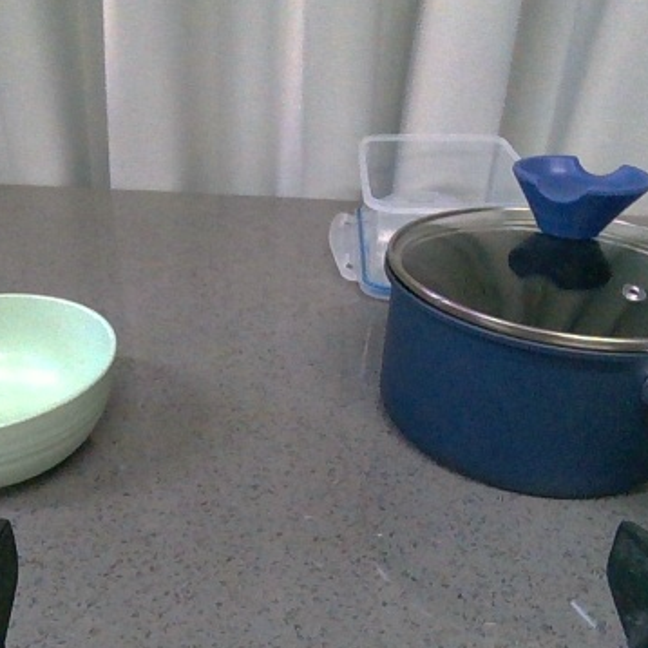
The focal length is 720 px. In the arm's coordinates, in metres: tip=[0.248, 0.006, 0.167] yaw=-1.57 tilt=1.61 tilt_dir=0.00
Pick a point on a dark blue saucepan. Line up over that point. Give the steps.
Dark blue saucepan: at (551, 343)
Where the gripper would land: below the image
Offset right in the image ≈ 0.121 m
Offset up in the image ≈ 0.196 m
Image right, in the arm's axes = (cos(yaw), sin(yaw)) = (cos(-1.57), sin(-1.57)) = (0.001, -1.000)
Image up, in the arm's axes = (-sin(yaw), cos(yaw)) = (1.000, 0.001)
Move = offset right × image right + offset up × image up = 0.121 × (0.001, -1.000) + 0.196 × (1.000, 0.001) = (0.196, -0.121) m
New position = tip + move = (0.248, 0.006) + (0.196, -0.121) = (0.444, -0.115) m
Distance to move = √(0.196² + (-0.121)²) = 0.230 m
Lined up before the move (within 0.02 m)? 0.230 ≥ 0.02, so no
